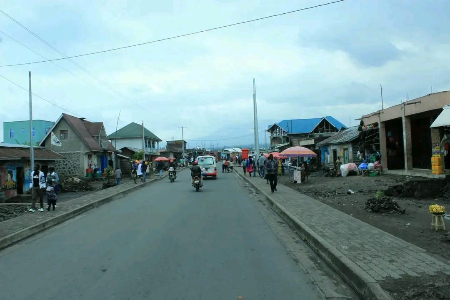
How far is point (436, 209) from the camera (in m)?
7.117
